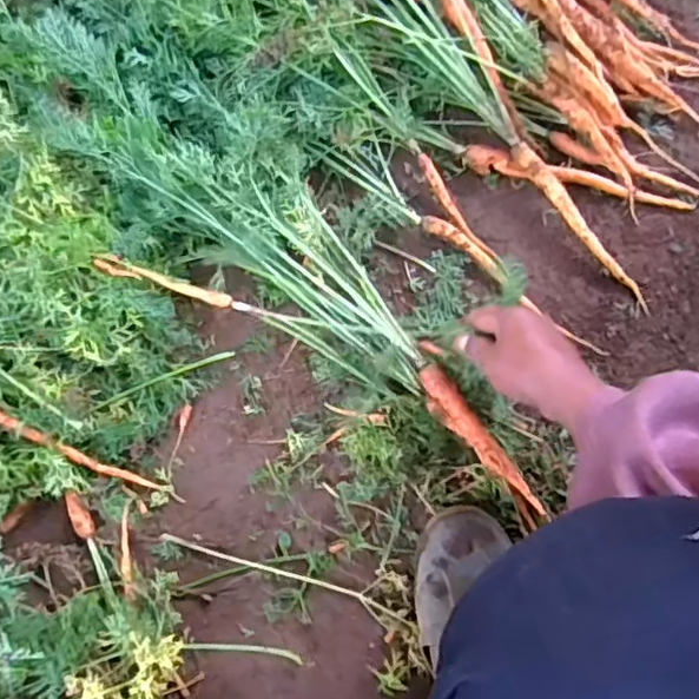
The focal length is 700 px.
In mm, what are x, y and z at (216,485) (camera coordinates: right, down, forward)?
(-123, 125, 648)

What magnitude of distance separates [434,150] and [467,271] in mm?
129

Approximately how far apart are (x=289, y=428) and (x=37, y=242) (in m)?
0.29

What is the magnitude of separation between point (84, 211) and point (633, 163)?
0.54 meters

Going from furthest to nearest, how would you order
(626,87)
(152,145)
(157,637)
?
(626,87), (152,145), (157,637)

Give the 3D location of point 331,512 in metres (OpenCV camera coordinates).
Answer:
(-0.016, 0.147, 0.632)

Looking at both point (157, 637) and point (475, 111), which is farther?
point (475, 111)

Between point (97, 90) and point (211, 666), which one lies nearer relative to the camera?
point (211, 666)

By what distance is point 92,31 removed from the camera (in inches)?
26.26

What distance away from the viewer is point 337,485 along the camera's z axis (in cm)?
64.4

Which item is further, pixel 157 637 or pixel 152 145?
pixel 152 145

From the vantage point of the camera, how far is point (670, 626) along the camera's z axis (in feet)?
0.69

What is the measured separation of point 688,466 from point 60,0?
27.47 inches

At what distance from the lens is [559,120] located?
0.72 meters

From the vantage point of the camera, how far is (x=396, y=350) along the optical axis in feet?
2.10

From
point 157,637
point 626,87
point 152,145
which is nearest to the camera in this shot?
point 157,637

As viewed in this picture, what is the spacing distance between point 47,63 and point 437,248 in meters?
0.41

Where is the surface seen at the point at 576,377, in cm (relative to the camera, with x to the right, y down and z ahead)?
(15.7, 2.0, 48.4)

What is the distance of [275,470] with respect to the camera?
0.65m

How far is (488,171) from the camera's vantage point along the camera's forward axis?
708mm

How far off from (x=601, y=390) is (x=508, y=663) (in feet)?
0.86

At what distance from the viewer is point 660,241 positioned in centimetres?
69.8

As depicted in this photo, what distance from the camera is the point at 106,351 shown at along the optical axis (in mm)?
644
